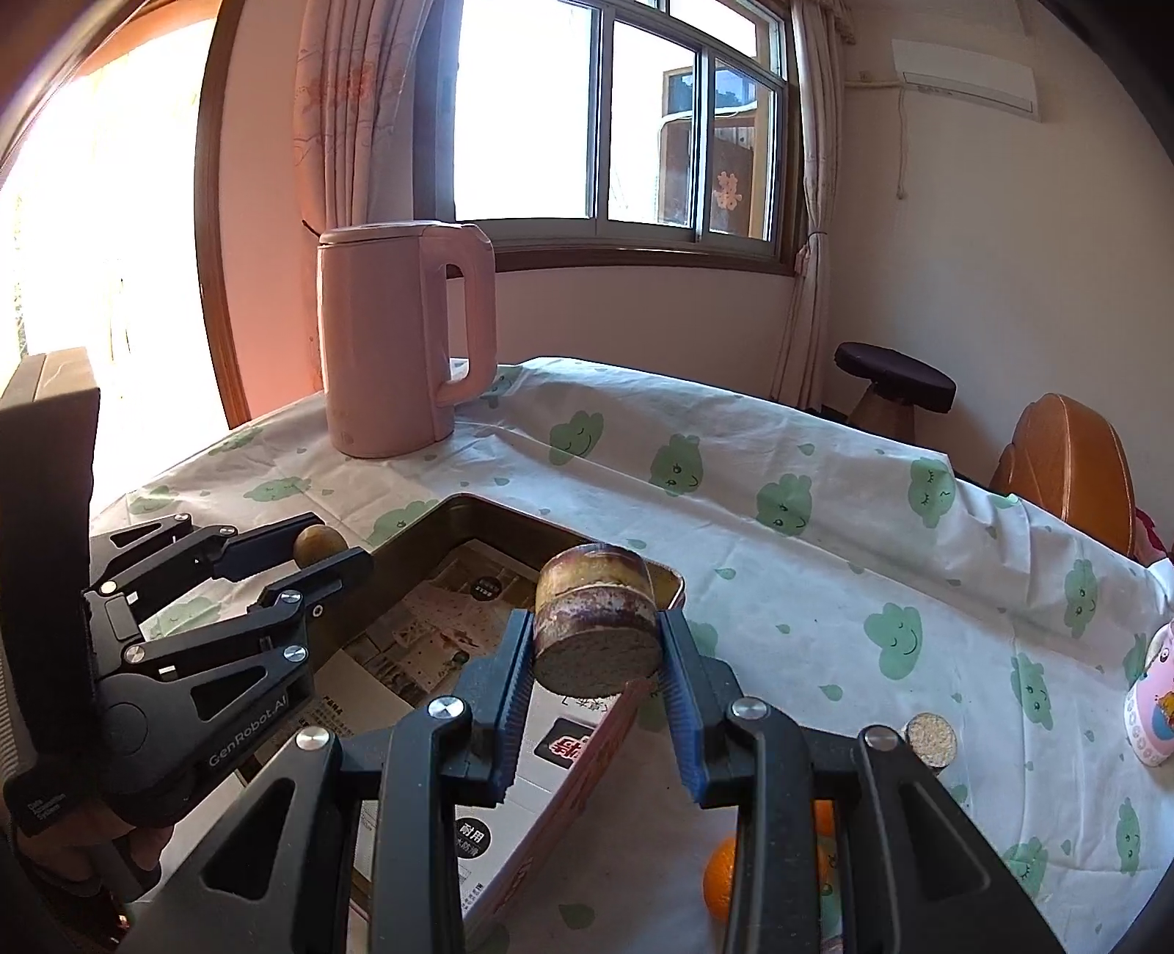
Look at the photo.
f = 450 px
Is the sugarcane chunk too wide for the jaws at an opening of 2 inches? Nope
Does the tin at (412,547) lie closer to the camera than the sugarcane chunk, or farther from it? farther
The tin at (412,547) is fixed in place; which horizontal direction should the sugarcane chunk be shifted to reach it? left
